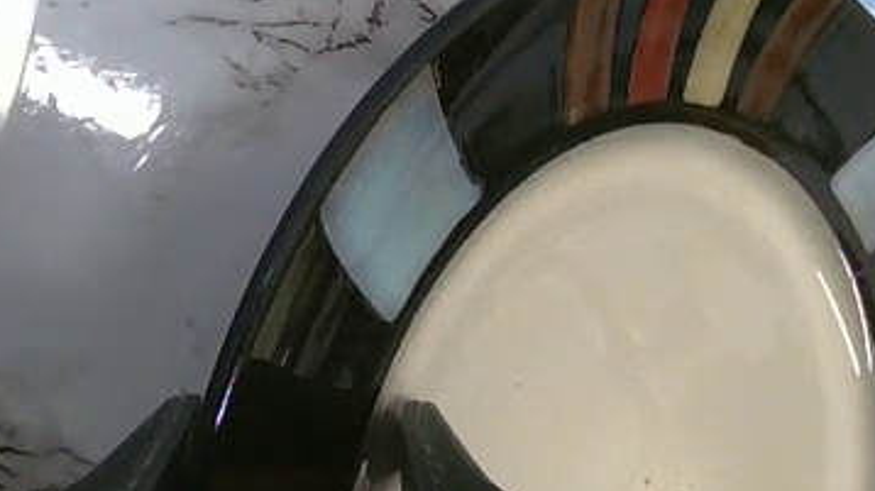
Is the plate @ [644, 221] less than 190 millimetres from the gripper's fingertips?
yes
